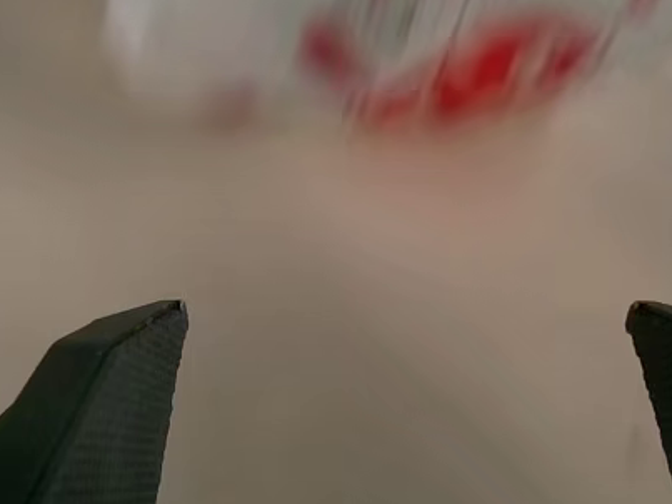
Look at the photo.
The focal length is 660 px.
From where this photo was taken, how far away is the spot at pixel (59,408)?
A) 230 mm
B) 431 mm
C) 123 mm
D) 66 mm
Answer: D
What distance separates the spot at pixel (25,441) from the camera?
A) 37 mm
B) 62 mm
Answer: B
How far do you reckon the spot at pixel (119,316) is from the spot at pixel (25,441)?
A) 55 mm
B) 36 mm
C) 24 mm
Answer: B
What is the true 3D distance from the spot at pixel (67,439) to the spot at pixel (59,408)?
Answer: 5 mm
What depth would a depth sensor at the camera report for the spot at pixel (67,439)?
A) 30 mm
B) 62 mm
C) 43 mm
Answer: B
How far back from the lens is the spot at pixel (119,316)?
A) 65 mm
B) 144 mm
C) 97 mm
D) 44 mm
Answer: C
Distance of the spot at pixel (229,92) from the lens?
A) 139 mm
B) 262 mm
Answer: B
